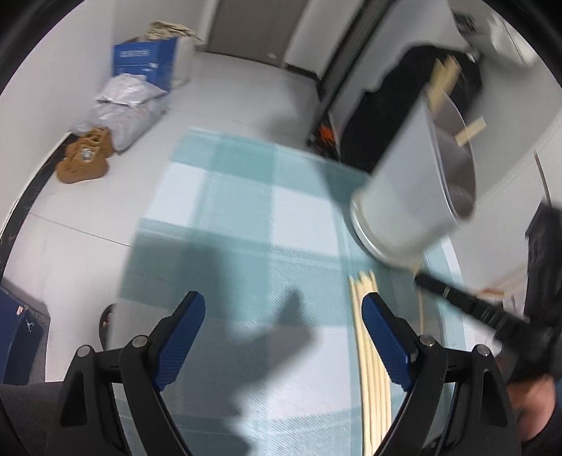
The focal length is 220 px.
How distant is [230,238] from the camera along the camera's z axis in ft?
0.618

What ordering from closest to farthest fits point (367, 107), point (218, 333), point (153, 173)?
point (218, 333) → point (367, 107) → point (153, 173)

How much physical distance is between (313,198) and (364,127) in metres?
0.371

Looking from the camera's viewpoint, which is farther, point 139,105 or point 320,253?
point 139,105

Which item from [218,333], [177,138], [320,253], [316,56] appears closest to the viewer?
[218,333]

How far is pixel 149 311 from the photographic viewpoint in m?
0.131

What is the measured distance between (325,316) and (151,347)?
147mm

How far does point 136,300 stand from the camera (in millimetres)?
131

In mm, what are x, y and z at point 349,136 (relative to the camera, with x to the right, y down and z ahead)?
(189, -257, 562)

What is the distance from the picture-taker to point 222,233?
0.189 m

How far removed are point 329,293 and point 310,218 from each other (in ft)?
0.271

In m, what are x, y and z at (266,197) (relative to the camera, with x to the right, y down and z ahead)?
(-0.015, -0.032, 0.229)

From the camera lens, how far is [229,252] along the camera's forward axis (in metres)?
0.181

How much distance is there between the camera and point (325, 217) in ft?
0.792

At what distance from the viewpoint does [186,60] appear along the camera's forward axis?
0.977 m

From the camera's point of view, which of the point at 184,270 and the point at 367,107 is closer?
the point at 184,270

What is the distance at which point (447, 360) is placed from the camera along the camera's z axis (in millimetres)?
52

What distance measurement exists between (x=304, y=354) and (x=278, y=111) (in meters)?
1.348

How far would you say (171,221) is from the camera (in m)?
0.177

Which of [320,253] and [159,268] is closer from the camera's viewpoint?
[159,268]

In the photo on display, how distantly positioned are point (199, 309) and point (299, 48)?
2454mm

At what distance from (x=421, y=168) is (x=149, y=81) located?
3.950 feet

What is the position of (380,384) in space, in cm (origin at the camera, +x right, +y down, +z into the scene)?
(9.2, 14.2, 15.0)
